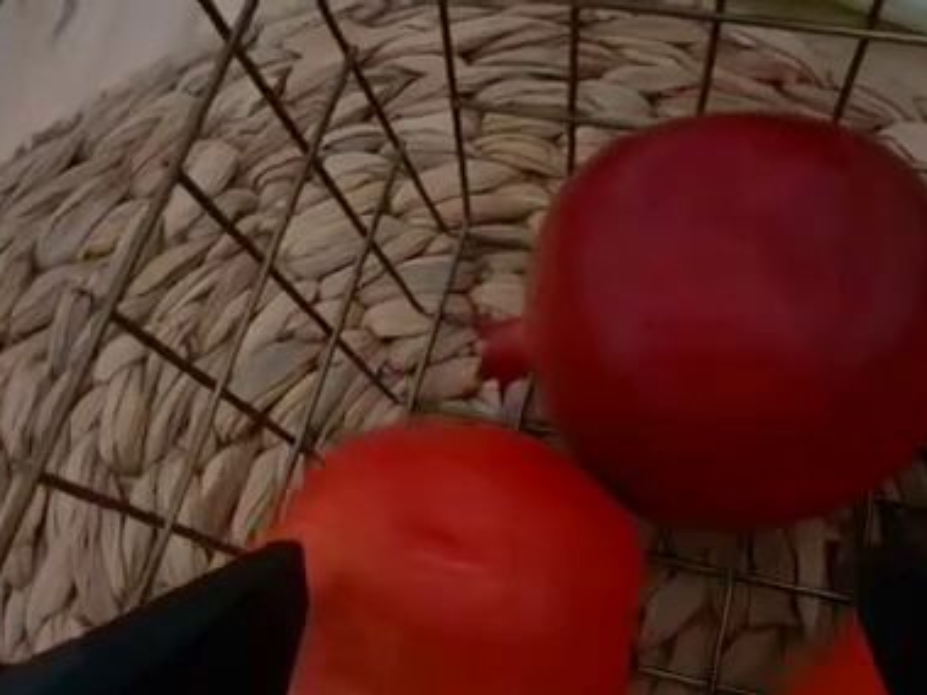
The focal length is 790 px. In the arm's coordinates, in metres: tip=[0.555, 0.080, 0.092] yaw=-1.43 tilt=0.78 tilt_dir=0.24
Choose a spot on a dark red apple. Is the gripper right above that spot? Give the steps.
Dark red apple: at (747, 312)
Going straight down, the gripper lands at: (602, 616)
Offset right in the image ≈ 0.025 m
Offset up in the image ≈ 0.041 m
Image right, in the arm's axes = (cos(yaw), sin(yaw)) = (cos(-1.43), sin(-1.43)) = (0.140, -0.990)
Image up, in the arm's axes = (-sin(yaw), cos(yaw)) = (0.990, 0.140)
Move = offset right × image right + offset up × image up = 0.025 × (0.140, -0.990) + 0.041 × (0.990, 0.140) = (0.044, -0.019) m
Target = tip + move = (0.555, 0.080) + (0.044, -0.019) = (0.599, 0.061) m
Length of the move = √(0.044² + (-0.019)²) = 0.048 m
Lined up (within 0.02 m)? 0.048 ≥ 0.02, so no
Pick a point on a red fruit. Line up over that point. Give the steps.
Red fruit: at (436, 622)
Going straight down, the gripper lands at: (602, 616)
Offset right in the image ≈ -0.025 m
Offset up in the image ≈ -0.003 m
Image right, in the arm's axes = (cos(yaw), sin(yaw)) = (cos(-1.43), sin(-1.43)) = (0.140, -0.990)
Image up, in the arm's axes = (-sin(yaw), cos(yaw)) = (0.990, 0.140)
Move = offset right × image right + offset up × image up = -0.025 × (0.140, -0.990) + (-0.003) × (0.990, 0.140) = (-0.006, 0.024) m
Target = tip + move = (0.555, 0.080) + (-0.006, 0.024) = (0.549, 0.104) m
Length of the move = √((-0.006)² + 0.024²) = 0.025 m
Lined up to begin with (within 0.02 m)? 0.025 ≥ 0.02, so no
